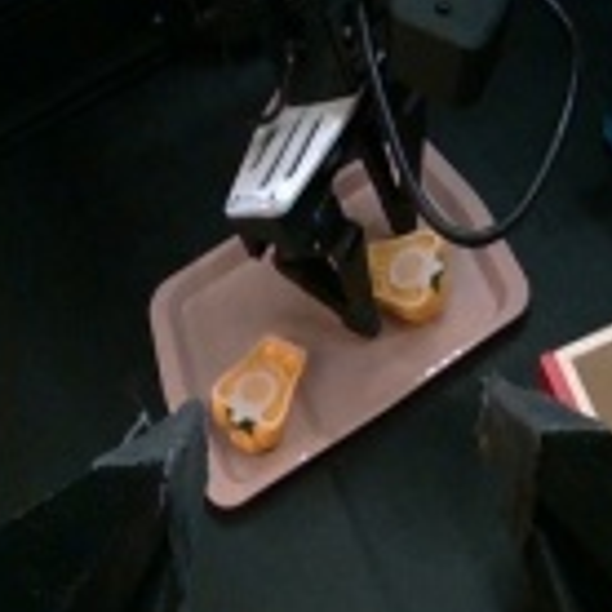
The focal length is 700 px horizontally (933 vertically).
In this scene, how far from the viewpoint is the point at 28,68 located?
64.6 cm

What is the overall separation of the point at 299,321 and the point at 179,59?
28.3cm

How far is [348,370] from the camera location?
1.328 feet

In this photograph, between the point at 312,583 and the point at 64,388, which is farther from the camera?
the point at 64,388

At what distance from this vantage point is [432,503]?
35.5cm

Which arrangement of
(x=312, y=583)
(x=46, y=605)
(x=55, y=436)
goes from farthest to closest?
(x=55, y=436), (x=312, y=583), (x=46, y=605)

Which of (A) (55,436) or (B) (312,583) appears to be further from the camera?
(A) (55,436)

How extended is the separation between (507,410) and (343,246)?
9.64 inches

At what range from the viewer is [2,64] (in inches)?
26.03

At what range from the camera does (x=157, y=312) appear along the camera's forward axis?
452 millimetres

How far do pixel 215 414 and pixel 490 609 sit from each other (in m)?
0.17

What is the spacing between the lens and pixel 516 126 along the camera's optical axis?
0.49 meters

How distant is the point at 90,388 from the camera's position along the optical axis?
0.44 meters

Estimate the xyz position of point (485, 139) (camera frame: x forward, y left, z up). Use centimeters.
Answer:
(48.8, -12.5, 8.7)

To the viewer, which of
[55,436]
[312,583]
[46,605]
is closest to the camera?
[46,605]

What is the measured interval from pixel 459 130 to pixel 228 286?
0.604 feet

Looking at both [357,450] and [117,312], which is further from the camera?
[117,312]

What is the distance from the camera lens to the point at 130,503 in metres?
0.10

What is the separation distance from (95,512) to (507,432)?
76 mm

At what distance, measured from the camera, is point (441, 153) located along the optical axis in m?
0.49

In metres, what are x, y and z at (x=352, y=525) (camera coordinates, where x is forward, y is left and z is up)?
(0.357, -0.024, -0.085)

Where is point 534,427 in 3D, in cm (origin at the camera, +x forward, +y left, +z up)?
(11.9, -3.9, -1.6)

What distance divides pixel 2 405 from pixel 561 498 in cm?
41.4
